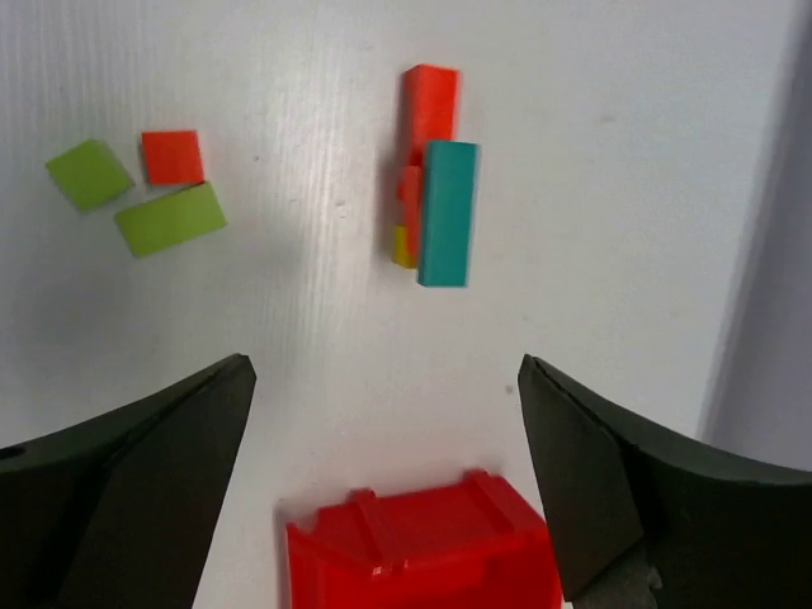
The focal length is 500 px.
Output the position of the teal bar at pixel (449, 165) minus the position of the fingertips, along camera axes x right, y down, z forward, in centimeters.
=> (2.9, -9.2, 10.7)
